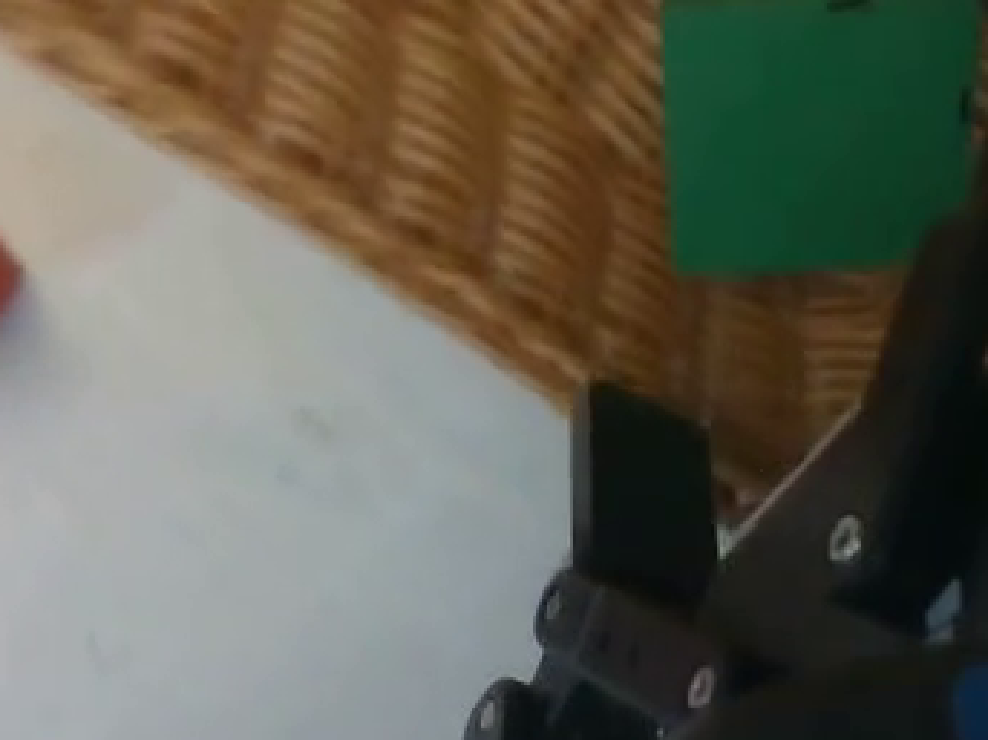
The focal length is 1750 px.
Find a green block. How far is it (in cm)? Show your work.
Pixel: (819, 18)
Endpoints: (667, 90), (972, 79)
Span in pixels = sqrt((972 - 667)**2 + (90 - 79)**2) = 305 px
Real span ~ 4.8 cm
Distance from the camera = focal length * real span / span in pixels = 1750 * 4.8 / 305 = 27.5 cm
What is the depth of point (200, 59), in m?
0.30
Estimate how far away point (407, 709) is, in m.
0.46
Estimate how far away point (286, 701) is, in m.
0.46
